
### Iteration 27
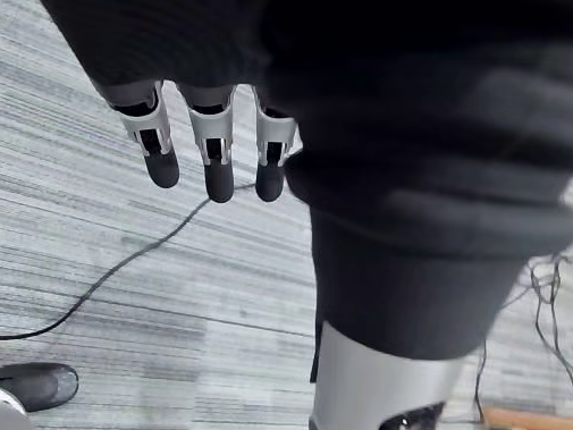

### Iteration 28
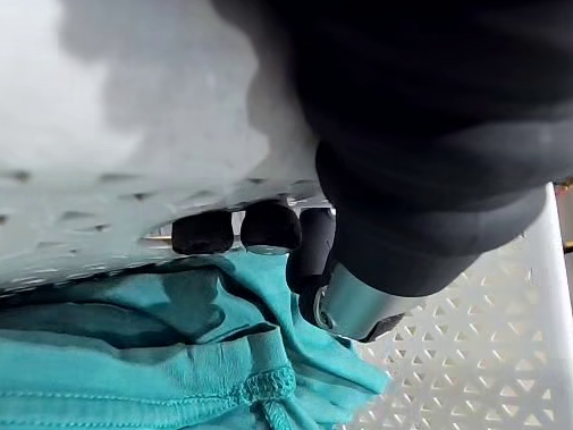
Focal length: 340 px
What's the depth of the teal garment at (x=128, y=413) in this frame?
111mm
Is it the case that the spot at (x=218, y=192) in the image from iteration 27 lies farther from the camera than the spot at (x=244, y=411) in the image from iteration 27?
No
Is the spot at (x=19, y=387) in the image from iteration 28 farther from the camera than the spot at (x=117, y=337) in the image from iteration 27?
No
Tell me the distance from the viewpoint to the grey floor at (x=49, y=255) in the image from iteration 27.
537mm
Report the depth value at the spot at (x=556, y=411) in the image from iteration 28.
153mm
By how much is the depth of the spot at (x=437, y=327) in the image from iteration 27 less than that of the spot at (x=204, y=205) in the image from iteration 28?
24mm
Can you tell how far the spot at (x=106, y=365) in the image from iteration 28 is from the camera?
113mm
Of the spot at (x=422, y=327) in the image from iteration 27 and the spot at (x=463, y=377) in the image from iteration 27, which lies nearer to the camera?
The spot at (x=422, y=327) in the image from iteration 27
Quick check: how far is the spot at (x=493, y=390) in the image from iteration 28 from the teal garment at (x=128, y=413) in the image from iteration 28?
168mm
